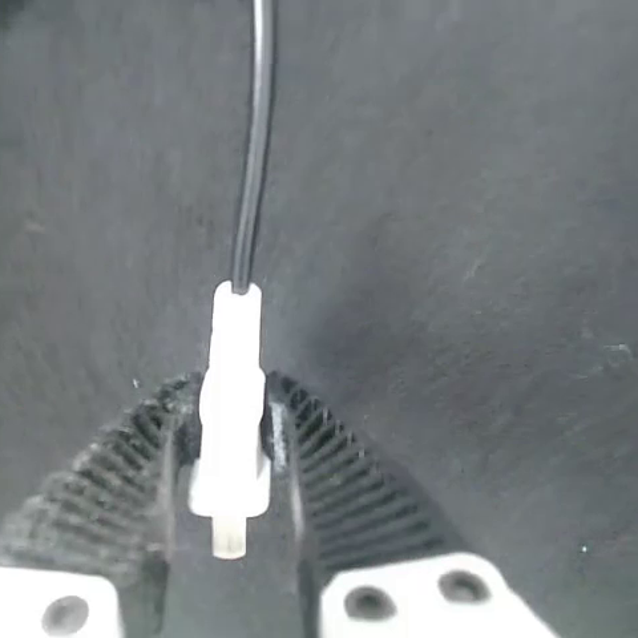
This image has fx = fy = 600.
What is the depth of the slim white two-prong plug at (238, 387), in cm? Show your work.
Actual size ≈ 5.6 cm
Opposite edges: (224, 559), (246, 290)
Size in pixels = √((246 − 224)² + (559 − 290)²) = 270 px
Distance from the camera = focal length × actual size / size in pixels = 600 × 5.6 / 270 = 12.4 cm
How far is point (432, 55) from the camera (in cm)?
14.5
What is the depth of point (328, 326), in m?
0.159
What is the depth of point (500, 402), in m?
0.165
